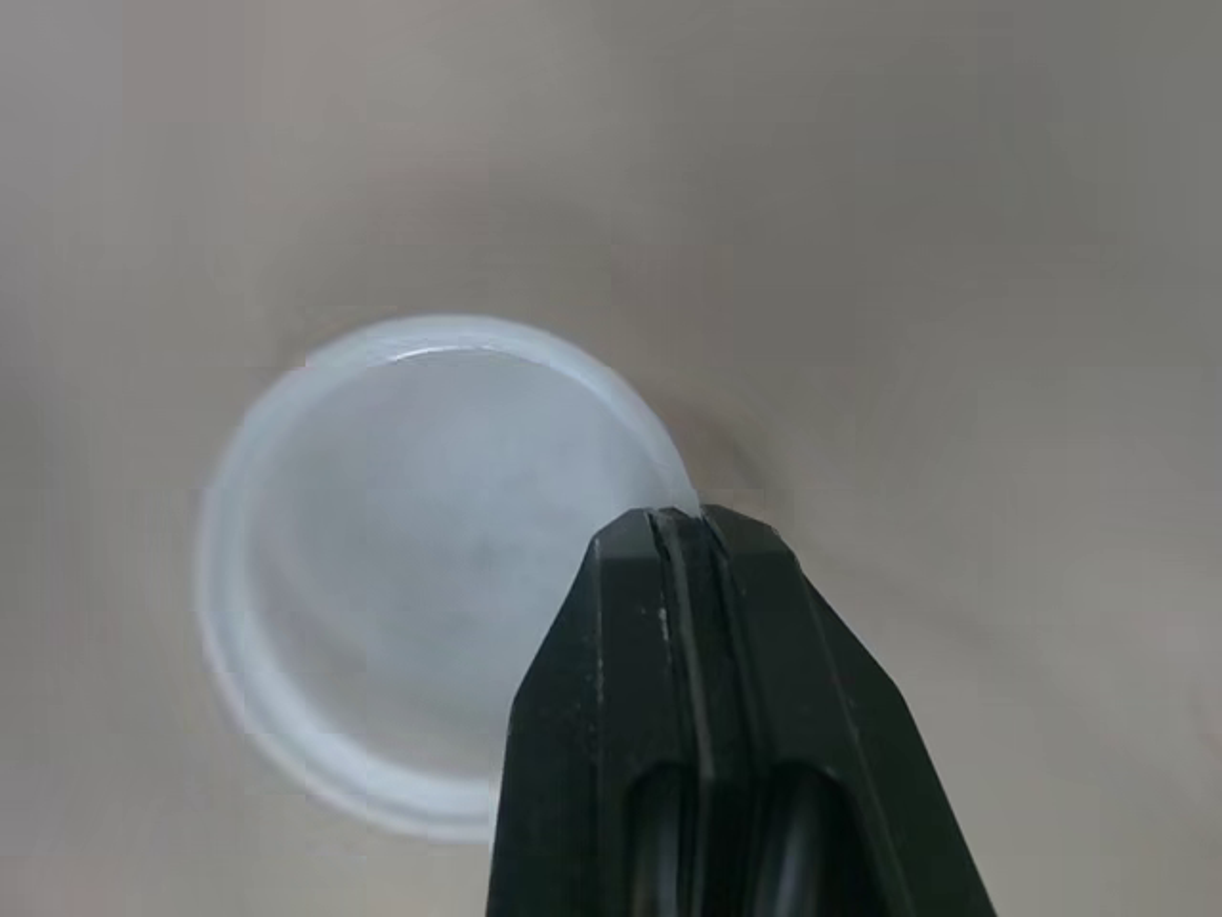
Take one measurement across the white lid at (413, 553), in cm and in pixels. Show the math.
Real span ≈ 7.2 cm
Edge pixels: (281, 764), (551, 336)
Span in the image = sqrt((551 - 281)^2 + (764 - 336)^2) = 506 px
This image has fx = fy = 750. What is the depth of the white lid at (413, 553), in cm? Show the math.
Distance from the camera = focal length * real span / span in the image = 750 * 7.2 / 506 = 10.7 cm
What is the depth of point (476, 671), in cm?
10.9
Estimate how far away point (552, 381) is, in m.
0.11
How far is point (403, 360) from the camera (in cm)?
10.7
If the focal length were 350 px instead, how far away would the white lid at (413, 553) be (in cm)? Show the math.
Distance from the camera = focal length * real span / span in the image = 350 * 7.2 / 506 = 5.0 cm
